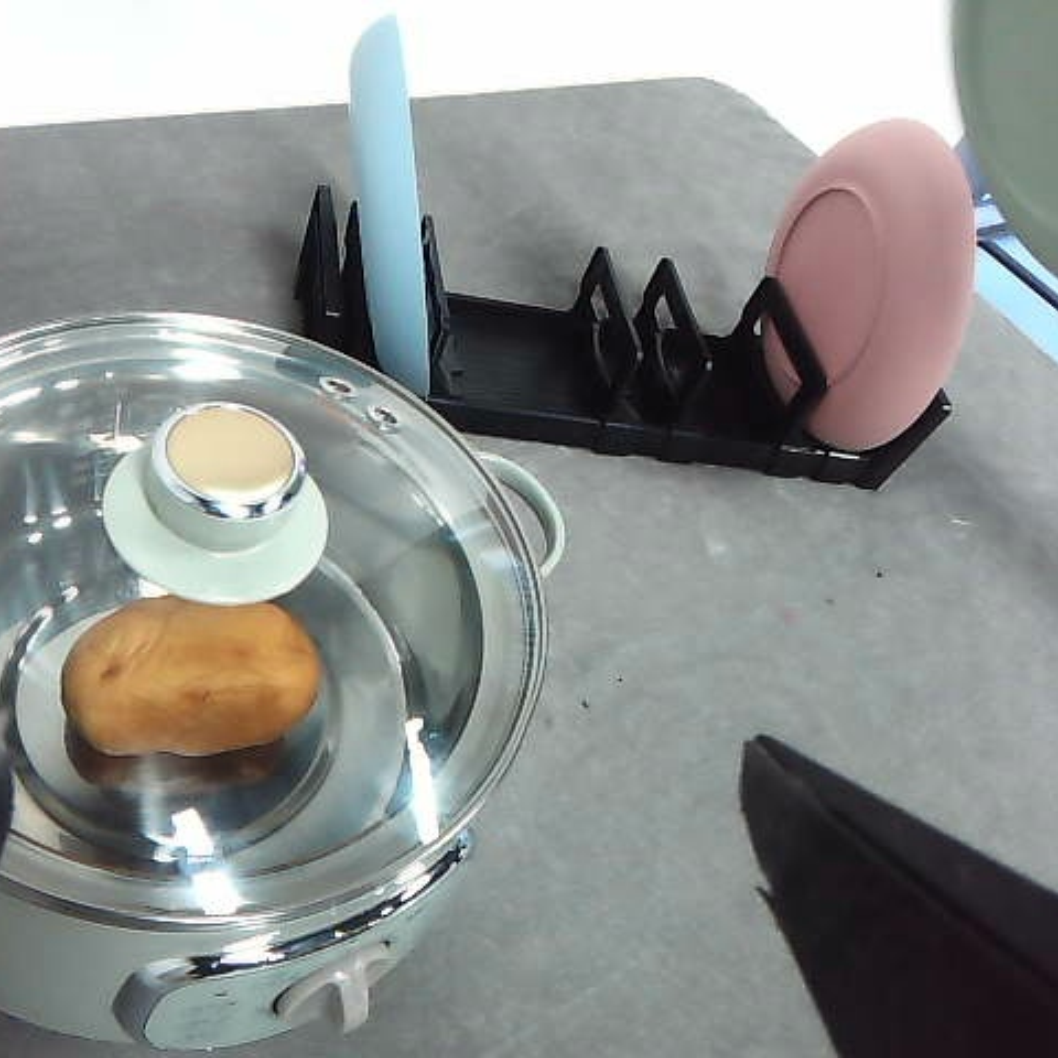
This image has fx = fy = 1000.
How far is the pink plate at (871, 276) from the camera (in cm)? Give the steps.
Actual size ~ 17.9 cm
Edges: (846, 136), (914, 419)
Apparent size = sqrt((914 - 846)**2 + (419 - 136)**2) = 291 px
Depth = focal length * actual size / apparent size = 1000 * 17.9 / 291 = 61.5 cm
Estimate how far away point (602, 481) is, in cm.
62.8
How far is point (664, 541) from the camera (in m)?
0.61
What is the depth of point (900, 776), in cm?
53.9
